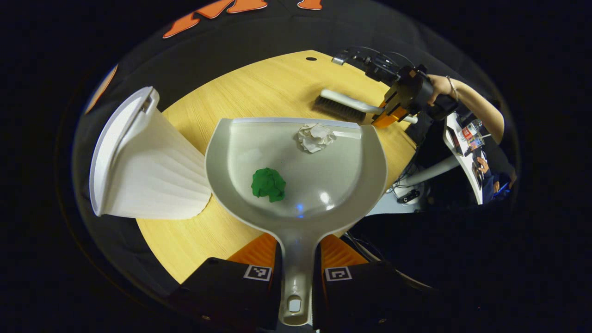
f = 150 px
More than 2.2 inches wide: is that true of the green paper ball near (268, 184)? -> No.
Who is nearer to the camera, the white crumpled ball near (315, 137) or the wooden table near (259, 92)? Reply in plain English. -> The white crumpled ball is in front.
How far from the camera would you say the grey dustpan is (inches)? Reply in plain English. -> Depth: 6.1 inches.
